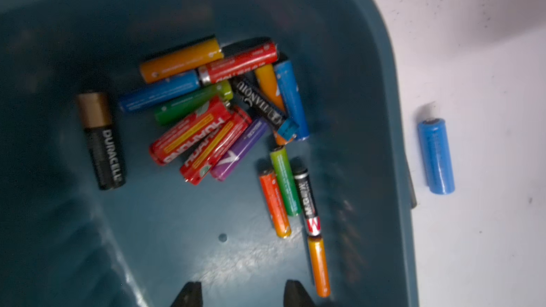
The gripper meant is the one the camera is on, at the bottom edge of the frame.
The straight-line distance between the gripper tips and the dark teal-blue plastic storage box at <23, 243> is 93 millimetres.
